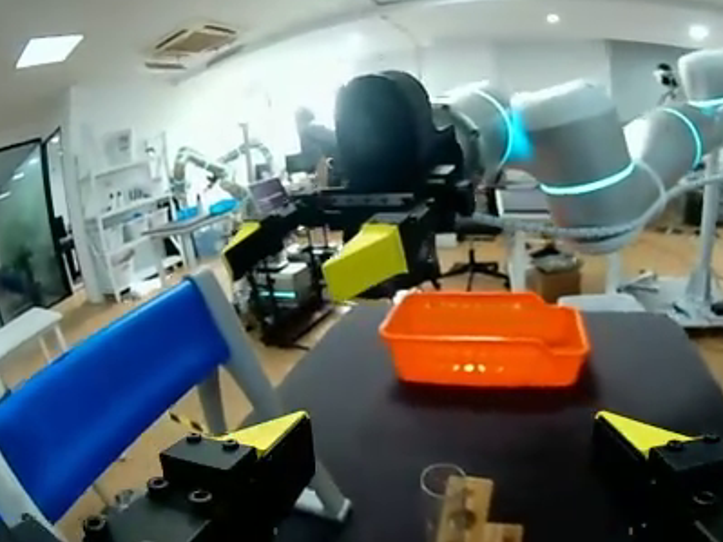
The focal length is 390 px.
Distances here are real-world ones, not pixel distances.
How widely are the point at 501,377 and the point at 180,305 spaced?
422 mm

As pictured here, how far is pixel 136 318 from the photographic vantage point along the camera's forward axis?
0.235 meters

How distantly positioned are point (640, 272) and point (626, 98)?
9.878 feet

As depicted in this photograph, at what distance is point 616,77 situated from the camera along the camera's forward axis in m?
3.826

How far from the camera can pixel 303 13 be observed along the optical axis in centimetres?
331.0

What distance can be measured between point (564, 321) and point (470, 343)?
20.3cm

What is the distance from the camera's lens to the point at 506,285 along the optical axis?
262.5 cm

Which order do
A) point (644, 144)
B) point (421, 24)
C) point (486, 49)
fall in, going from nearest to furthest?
1. point (644, 144)
2. point (421, 24)
3. point (486, 49)

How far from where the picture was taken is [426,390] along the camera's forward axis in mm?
537

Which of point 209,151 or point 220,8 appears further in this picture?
point 209,151

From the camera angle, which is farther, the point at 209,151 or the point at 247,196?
the point at 209,151

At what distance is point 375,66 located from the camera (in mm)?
4998

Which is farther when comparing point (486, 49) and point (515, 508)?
point (486, 49)

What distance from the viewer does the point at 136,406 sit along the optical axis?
212 mm

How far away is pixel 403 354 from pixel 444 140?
0.343 m

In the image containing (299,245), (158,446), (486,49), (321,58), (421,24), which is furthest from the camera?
(321,58)

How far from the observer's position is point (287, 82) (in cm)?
548.6

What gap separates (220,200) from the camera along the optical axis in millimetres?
3529

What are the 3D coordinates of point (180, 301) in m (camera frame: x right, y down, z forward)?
(-0.140, 0.022, 0.271)

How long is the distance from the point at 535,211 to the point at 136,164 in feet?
14.429

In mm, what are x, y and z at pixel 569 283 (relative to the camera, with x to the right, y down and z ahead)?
(1287, 78, 2145)

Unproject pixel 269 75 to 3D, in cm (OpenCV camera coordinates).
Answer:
(-160.0, -303.0, 542.0)

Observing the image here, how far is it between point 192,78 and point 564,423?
217.54 inches
